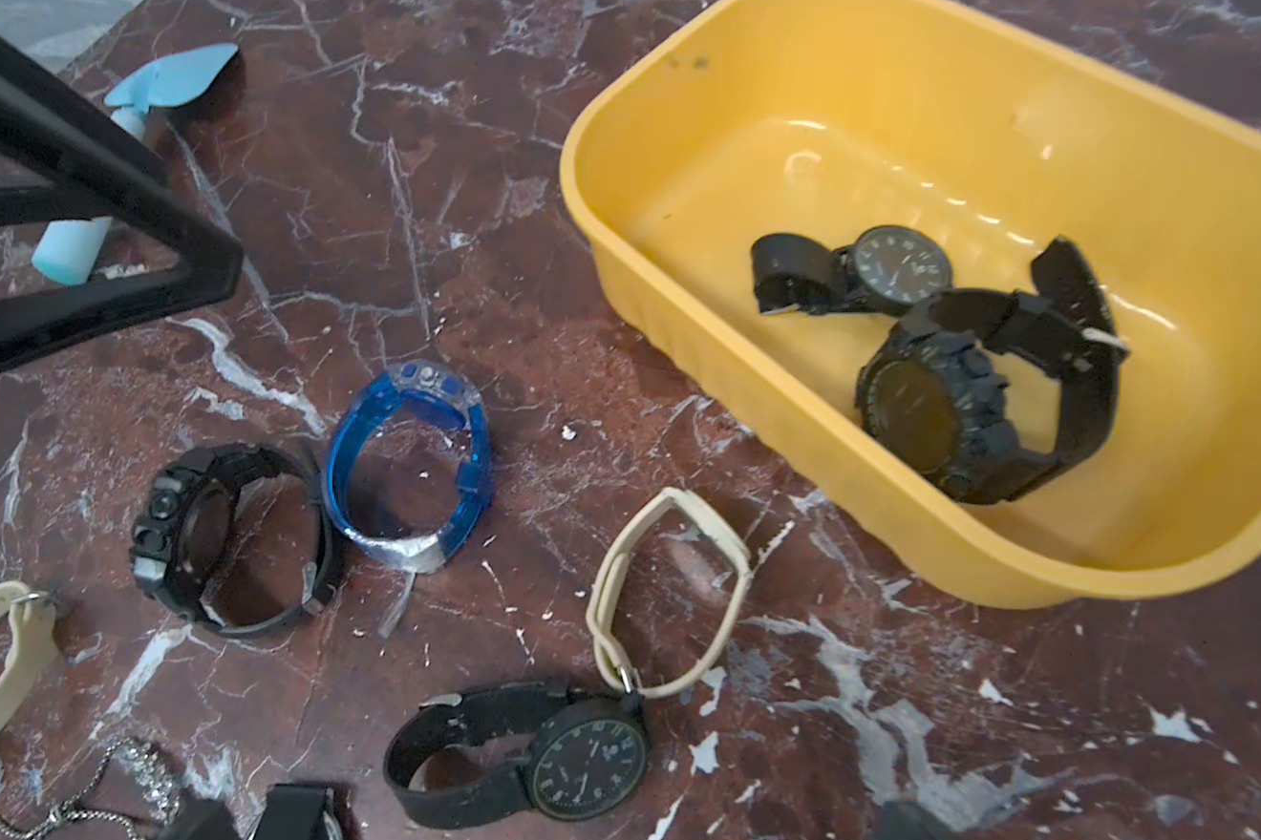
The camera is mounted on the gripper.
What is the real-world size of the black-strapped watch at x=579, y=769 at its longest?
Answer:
Probably 88 mm.
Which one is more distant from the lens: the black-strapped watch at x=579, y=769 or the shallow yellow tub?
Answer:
It would be the shallow yellow tub.
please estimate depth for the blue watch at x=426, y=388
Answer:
258 mm from the camera.
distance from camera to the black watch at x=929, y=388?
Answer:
The black watch at x=929, y=388 sits about 209 mm away.
